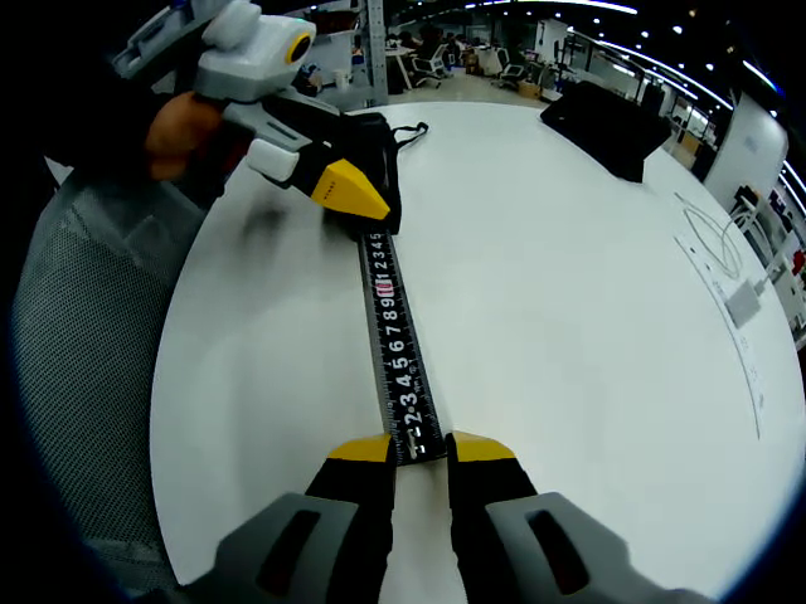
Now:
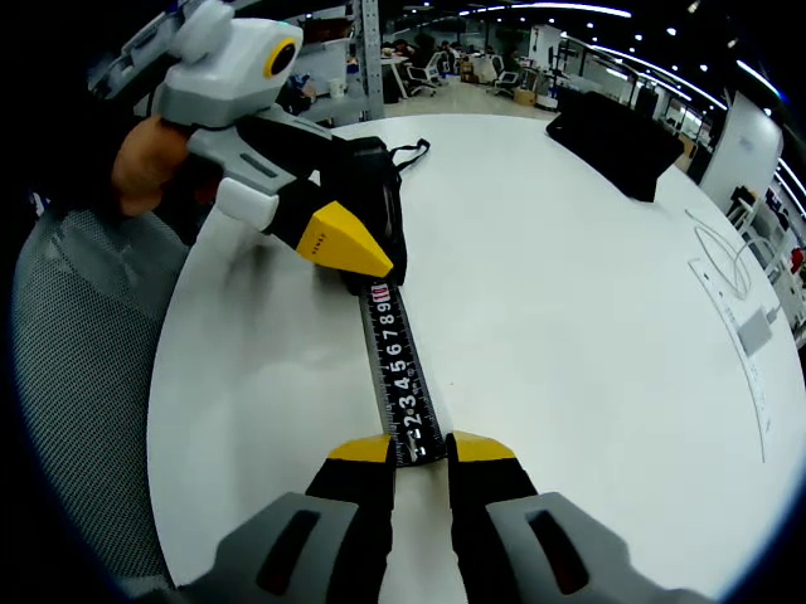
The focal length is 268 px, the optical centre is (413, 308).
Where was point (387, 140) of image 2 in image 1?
[388, 119]
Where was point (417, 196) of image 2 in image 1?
[415, 176]
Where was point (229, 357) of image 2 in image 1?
[240, 301]
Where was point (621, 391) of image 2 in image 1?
[602, 336]
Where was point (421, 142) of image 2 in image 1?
[420, 125]
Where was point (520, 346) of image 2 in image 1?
[503, 287]
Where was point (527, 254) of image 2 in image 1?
[512, 216]
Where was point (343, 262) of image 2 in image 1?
[348, 205]
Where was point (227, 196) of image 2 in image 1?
[256, 153]
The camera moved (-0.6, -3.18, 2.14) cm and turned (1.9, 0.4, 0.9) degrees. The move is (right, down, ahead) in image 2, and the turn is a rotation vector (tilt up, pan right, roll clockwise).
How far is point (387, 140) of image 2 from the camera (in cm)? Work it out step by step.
Match in image 1: (388, 119)
Lens distortion: too large to triangulate
Depth by eye ≈ 33.3 cm
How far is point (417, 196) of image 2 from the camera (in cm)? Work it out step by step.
Match in image 1: (415, 176)
Lens distortion: too large to triangulate
Depth by eye ≈ 23.8 cm
